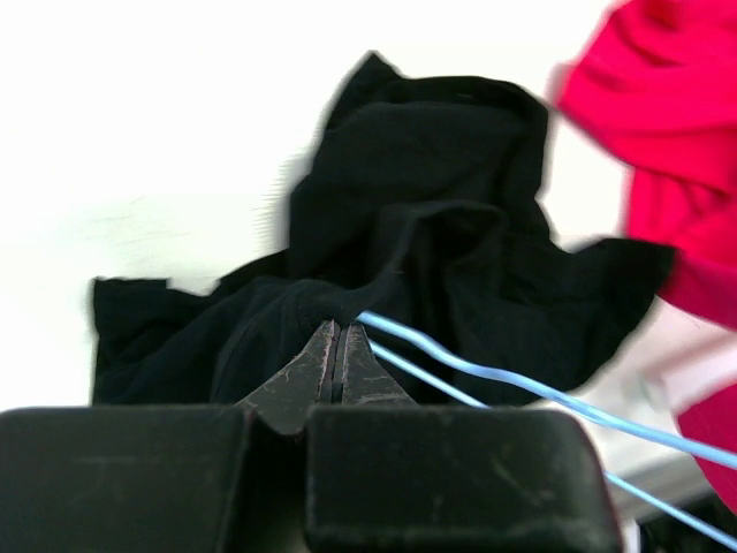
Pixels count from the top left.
how far away is the spot at (675,29) from the camera in this shot
[cm]
Answer: 38.5
From the camera, how far is the spot at (382,173) in cm?
Answer: 27.3
Tell me how far it is between the spot at (382,173) and the spot at (175,203). [cm]
Answer: 13.8
Can you tell if the spot at (223,271) is more than 50 centimetres away from the camera? (Y/N)
Answer: N
